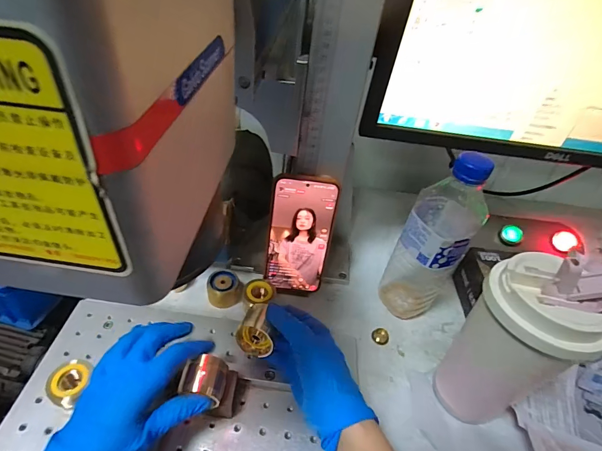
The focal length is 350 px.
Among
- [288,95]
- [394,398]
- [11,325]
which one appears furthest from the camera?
[11,325]

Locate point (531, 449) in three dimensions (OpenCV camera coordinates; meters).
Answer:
(0.210, 0.205, 0.337)

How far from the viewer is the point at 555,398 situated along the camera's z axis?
15.06 inches

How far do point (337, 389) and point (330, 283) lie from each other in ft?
0.68

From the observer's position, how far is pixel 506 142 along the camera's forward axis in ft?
1.34

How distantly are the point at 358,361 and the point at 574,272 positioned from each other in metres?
0.23

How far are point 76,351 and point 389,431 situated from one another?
0.35 metres

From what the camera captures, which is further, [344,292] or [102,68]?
[344,292]

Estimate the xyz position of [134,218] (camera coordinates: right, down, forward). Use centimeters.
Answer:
(-4.6, -0.2, 9.4)

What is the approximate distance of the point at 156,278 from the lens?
0.374 feet

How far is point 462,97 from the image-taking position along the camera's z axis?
0.41 meters

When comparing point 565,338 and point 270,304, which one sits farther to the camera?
point 270,304

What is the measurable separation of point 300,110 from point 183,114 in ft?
0.85

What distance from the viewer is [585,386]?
1.287ft

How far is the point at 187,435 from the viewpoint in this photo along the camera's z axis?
33.2 centimetres

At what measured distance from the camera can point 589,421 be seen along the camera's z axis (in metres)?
0.38

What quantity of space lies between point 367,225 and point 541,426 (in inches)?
13.16

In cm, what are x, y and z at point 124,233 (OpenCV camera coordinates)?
(-4.8, 0.2, 9.3)

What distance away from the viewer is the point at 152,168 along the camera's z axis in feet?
0.31

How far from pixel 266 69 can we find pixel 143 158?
26.4 cm

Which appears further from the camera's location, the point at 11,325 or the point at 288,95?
the point at 11,325

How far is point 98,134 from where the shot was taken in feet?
0.24

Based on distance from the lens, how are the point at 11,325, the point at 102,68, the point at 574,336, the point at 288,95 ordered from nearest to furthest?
the point at 102,68 < the point at 574,336 < the point at 288,95 < the point at 11,325
